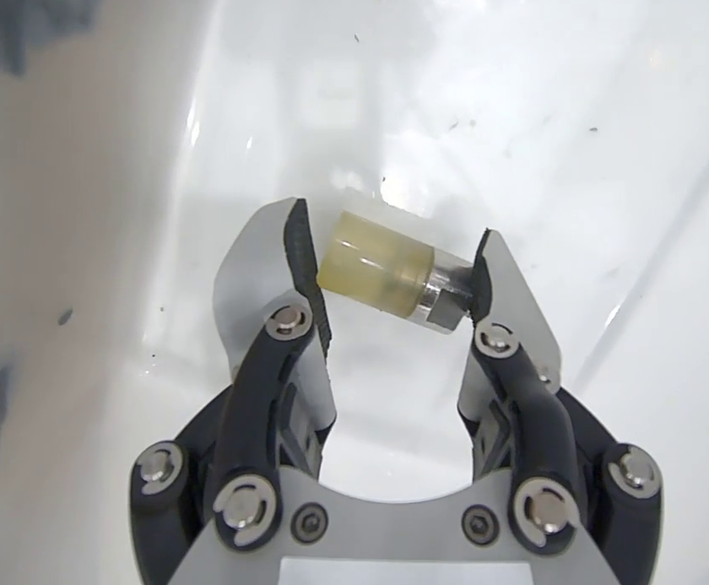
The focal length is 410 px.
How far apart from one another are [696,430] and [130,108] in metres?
0.253

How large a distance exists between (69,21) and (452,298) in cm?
11.1

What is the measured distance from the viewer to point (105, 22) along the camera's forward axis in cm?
8.0

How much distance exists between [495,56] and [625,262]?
90 mm

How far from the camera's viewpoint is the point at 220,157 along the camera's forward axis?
131 mm

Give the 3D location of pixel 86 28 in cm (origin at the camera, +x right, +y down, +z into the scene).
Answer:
(-5.4, -5.2, 7.6)

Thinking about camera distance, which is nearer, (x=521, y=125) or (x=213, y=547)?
(x=213, y=547)

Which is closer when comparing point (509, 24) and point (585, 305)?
point (509, 24)

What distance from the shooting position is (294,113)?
12.4 cm

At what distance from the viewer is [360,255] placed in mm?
122

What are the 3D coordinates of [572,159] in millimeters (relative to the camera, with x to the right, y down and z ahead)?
(74, -45, 127)

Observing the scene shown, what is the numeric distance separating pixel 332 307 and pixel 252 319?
0.177 ft

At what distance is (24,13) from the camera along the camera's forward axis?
0.063 m

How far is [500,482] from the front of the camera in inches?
2.60

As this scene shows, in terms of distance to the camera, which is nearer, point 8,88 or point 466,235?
point 8,88

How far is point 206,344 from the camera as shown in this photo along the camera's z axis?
6.30 inches

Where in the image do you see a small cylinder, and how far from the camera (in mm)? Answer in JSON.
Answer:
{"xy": [375, 278], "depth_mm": 123}

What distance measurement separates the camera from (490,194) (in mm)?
133
